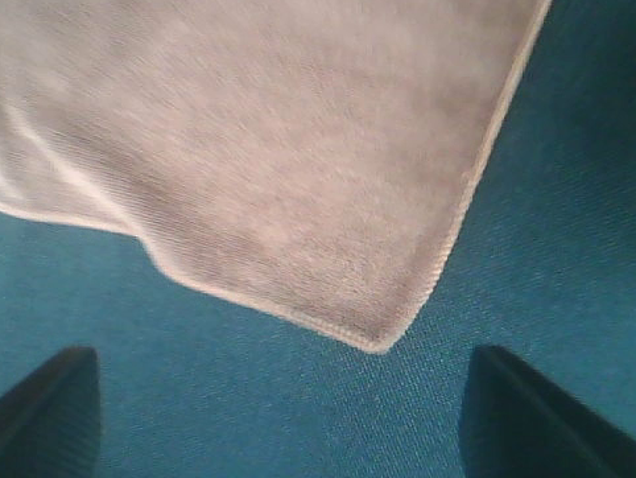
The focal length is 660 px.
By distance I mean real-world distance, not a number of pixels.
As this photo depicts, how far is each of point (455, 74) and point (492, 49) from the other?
17mm

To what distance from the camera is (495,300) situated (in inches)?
11.94

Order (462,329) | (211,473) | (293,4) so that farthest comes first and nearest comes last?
(211,473)
(462,329)
(293,4)

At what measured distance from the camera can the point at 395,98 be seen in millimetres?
282

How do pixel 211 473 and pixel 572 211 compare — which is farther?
pixel 211 473

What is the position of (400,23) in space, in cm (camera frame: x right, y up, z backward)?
(3.4, 8.9, -27.3)

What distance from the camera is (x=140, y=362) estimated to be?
335mm

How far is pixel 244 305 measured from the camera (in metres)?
0.319

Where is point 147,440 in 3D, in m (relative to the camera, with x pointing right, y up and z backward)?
(-0.090, -0.106, -0.347)

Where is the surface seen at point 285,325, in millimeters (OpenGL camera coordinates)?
(-16, -42, -319)

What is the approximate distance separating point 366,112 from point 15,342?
0.711 ft

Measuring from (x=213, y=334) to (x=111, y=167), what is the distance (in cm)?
9.5

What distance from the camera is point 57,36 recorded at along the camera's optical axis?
29.1cm

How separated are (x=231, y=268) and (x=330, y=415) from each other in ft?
0.290

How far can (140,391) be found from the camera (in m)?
0.339

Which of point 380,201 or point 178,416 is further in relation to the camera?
point 178,416

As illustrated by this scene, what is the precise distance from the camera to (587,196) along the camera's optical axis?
286mm

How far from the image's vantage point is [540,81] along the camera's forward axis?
274mm

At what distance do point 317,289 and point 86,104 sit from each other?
13.7 centimetres

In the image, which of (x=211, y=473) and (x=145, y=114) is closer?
(x=145, y=114)

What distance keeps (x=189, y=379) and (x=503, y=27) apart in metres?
0.219

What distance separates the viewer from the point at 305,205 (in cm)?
30.0

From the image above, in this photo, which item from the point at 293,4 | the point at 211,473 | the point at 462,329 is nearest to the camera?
the point at 293,4
